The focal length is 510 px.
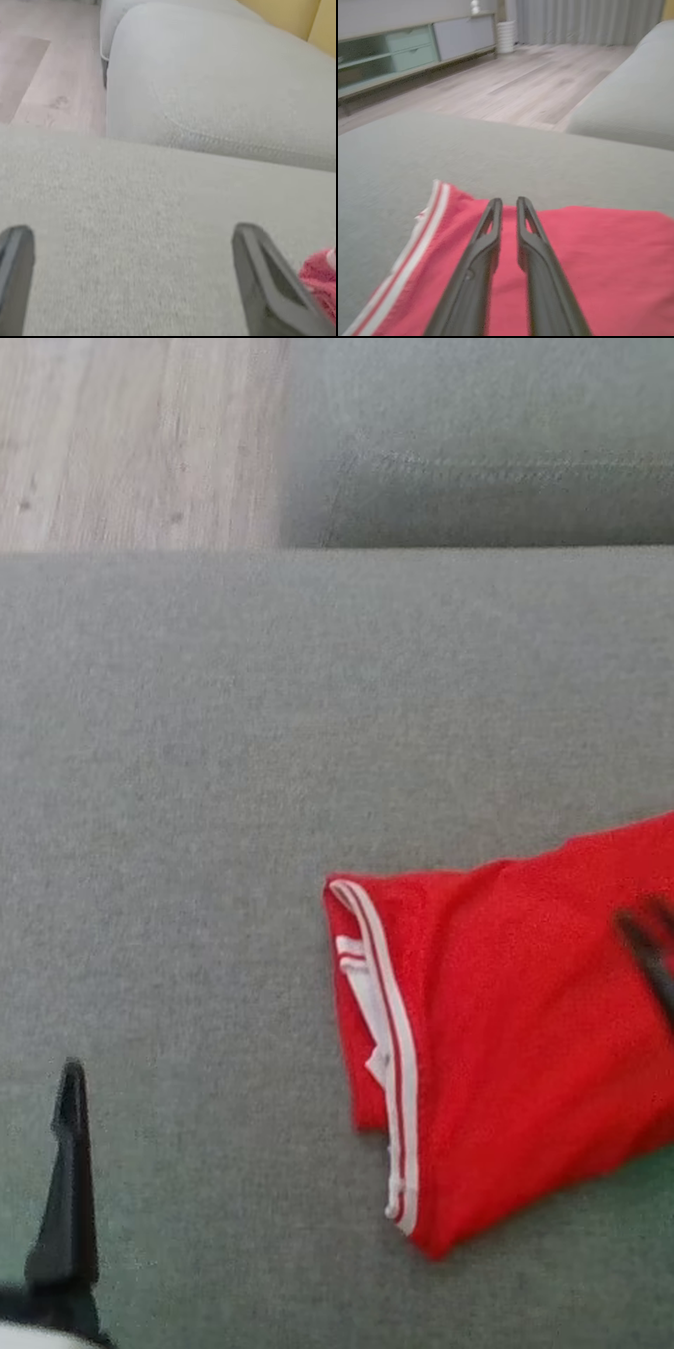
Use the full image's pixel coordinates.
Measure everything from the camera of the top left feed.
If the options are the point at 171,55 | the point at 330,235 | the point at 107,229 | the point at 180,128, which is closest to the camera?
the point at 107,229

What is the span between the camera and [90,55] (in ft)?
7.454

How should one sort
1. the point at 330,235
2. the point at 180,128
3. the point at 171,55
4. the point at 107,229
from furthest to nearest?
the point at 171,55 → the point at 180,128 → the point at 330,235 → the point at 107,229

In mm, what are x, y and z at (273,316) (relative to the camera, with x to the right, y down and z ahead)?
(17, 24, 83)

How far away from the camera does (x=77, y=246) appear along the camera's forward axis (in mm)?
278

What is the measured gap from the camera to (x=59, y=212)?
0.307 metres

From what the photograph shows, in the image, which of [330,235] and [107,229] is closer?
[107,229]

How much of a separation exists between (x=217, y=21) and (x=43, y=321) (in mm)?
1244

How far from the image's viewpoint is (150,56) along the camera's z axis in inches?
38.29

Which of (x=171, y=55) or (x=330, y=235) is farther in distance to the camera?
(x=171, y=55)

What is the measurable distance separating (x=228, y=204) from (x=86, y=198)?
102 millimetres

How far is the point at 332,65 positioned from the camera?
1.171 metres

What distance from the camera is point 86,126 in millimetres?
1484

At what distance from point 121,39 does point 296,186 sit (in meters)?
1.048

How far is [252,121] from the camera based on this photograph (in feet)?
2.258

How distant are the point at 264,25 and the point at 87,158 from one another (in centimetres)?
126.6

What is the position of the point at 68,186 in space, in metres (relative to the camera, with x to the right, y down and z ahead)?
(-0.068, 0.013, 0.340)

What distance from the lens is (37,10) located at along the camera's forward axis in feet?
9.789

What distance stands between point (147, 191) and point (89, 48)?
6.973ft

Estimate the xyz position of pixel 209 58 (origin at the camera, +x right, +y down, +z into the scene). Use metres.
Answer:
(0.071, -0.192, 0.924)

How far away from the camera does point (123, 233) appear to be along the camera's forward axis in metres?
0.302

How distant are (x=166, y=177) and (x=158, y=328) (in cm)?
16.7
